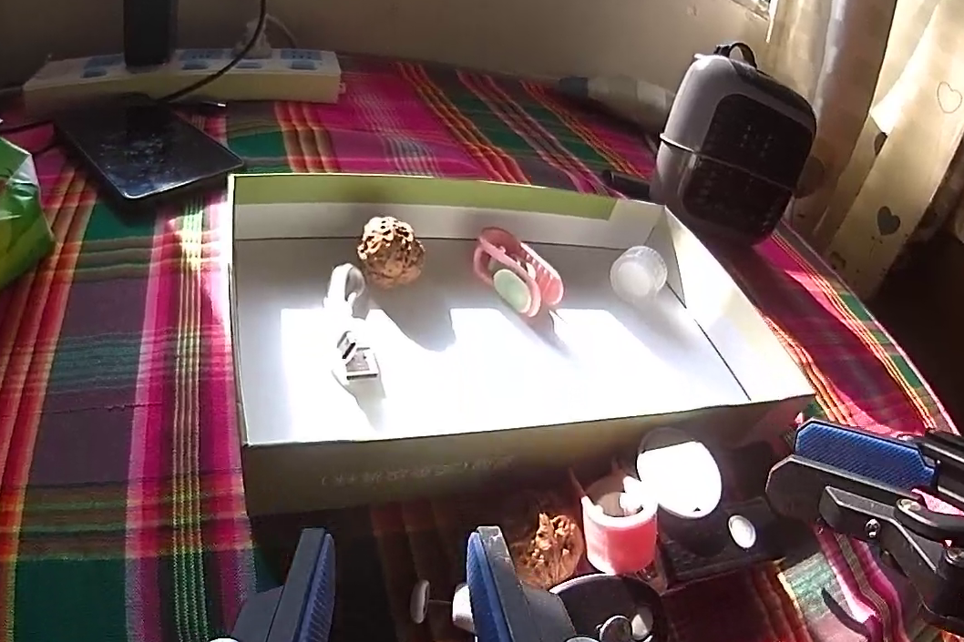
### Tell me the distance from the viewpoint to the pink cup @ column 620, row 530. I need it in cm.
Approximately 14.0 cm.

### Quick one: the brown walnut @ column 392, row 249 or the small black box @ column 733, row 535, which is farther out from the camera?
The brown walnut.

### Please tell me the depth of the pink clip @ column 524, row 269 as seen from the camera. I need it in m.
Approximately 0.255 m.

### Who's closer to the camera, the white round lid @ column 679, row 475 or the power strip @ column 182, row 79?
The white round lid.

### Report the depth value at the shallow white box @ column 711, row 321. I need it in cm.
Approximately 26.7 cm.

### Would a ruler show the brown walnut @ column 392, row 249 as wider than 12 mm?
Yes.

